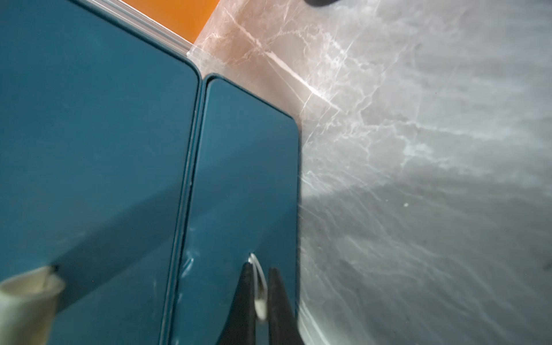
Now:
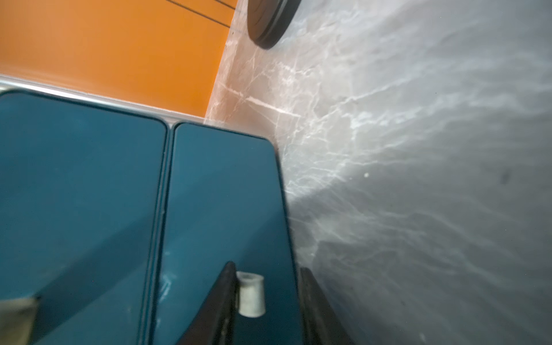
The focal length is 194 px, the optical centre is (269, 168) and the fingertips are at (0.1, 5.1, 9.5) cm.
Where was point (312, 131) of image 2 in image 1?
[352, 133]
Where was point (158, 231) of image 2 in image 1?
[185, 205]
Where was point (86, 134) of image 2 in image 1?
[103, 62]
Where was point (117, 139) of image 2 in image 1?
[142, 80]
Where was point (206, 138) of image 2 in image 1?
[238, 103]
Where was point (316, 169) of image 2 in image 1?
[347, 174]
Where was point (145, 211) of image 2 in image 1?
[173, 180]
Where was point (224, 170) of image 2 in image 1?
[254, 148]
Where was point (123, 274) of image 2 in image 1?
[148, 249]
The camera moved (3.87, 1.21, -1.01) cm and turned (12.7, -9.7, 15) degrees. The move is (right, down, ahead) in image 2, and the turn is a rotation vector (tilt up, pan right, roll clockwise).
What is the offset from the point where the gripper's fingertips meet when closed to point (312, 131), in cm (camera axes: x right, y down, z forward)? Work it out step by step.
Match in image 1: (352, 133)
Lens distortion: small
Corrected for the turn = (352, 133) rotated by (-12.7, 9.7, -15) degrees = (383, 149)
Disparity in x = 383 - 312 = 71 px
Pixels from centre = 383 - 269 = 114 px
Depth = (focal length · move right - pixels from centre · move ahead) / disparity = (194 · 3.87 - 114 · (-1.01)) / 71 = (750.78 - (-115.14)) / 71 = 865.92 / 71 = 12.2 cm
Right of the camera = (x - centre x) · depth / focal length = (312 - 269) · 12.2 / 194 = 2.7 cm
Down from the camera = (y - centre y) · depth / focal length = (131 - 168) · 12.2 / 194 = -2.3 cm
Offset = (right, down, depth) - fingertips = (2.7, -2.3, 12.2) - (0.1, 5.1, 9.5) = (2.6, -7.4, 2.7) cm
Would closing now pinch that exact spot? no
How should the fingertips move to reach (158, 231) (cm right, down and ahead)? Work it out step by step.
Match in image 1: (185, 205)
Lens distortion: small
Corrected for the turn = (185, 205) rotated by (-12.7, 9.7, -15) degrees = (235, 266)
Disparity in x = 235 - 158 = 77 px
Pixels from centre = 235 - 269 = -34 px
Depth = (focal length · move right - pixels from centre · move ahead) / disparity = (194 · 3.87 - (-34) · (-1.01)) / 77 = (750.78 - 34.34) / 77 = 716.44 / 77 = 9.3 cm
Right of the camera ≈ -5.3 cm
Down from the camera ≈ 2.8 cm
Offset = (right, down, depth) - fingertips = (-5.3, 2.8, 9.3) - (0.1, 5.1, 9.5) = (-5.4, -2.3, -0.2) cm
Would closing now pinch that exact spot? no
